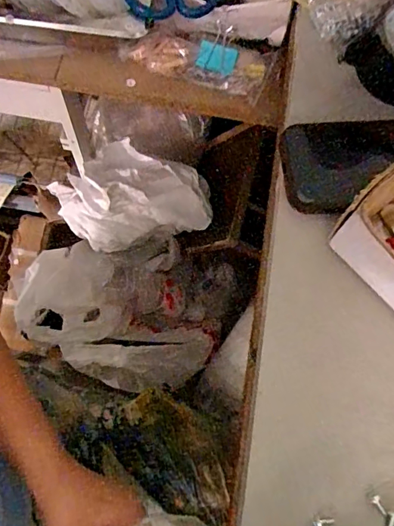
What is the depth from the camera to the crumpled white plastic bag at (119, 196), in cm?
71.9
